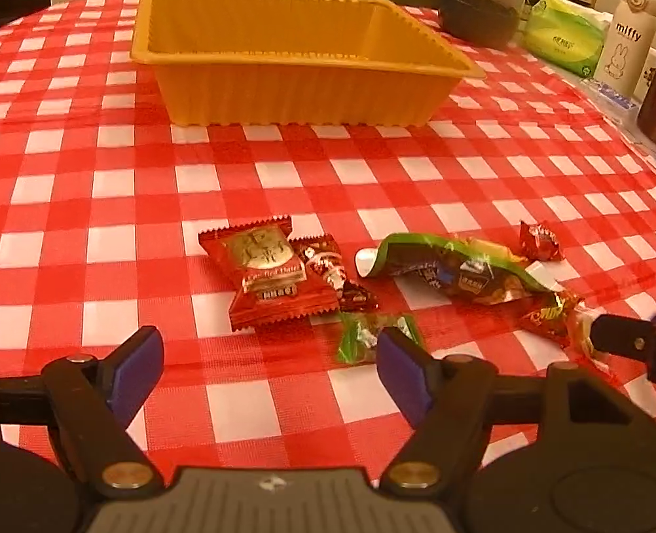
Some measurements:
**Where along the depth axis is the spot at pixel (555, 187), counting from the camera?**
387 mm

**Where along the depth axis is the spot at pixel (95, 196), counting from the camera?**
280 mm

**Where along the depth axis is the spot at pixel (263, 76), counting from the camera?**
323 mm

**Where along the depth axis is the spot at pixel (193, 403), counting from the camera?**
201 mm

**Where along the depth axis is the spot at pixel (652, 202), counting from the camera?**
410 mm

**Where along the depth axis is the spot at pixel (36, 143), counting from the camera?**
306 mm

